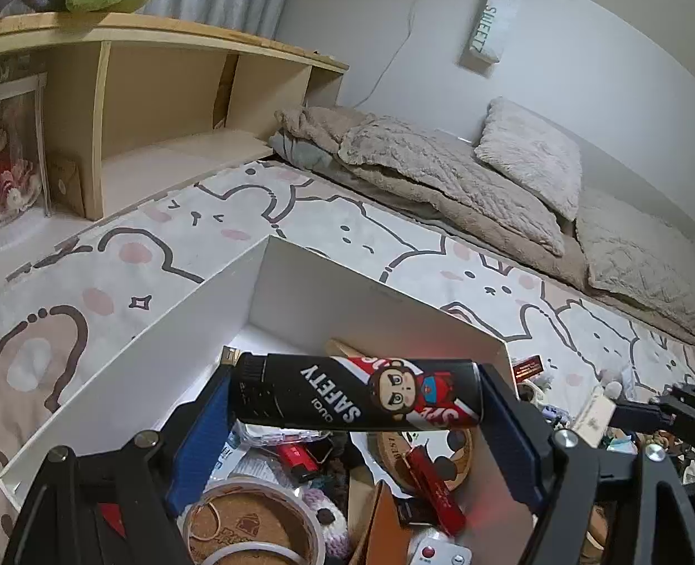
**Estimate the distance from the camera to the black tube at (356,389). Use m. Digits only.**
0.102

**Along the viewing direction, how far away is the cartoon-print rug at (301,220), in m? Digits only.**
0.635

**Tell me if the white box at (145,376) is beyond 0.091 meters from the camera.**
Yes.

**I'd like the distance from the camera to the surface at (507,244). Use m. Digits only.**
0.815

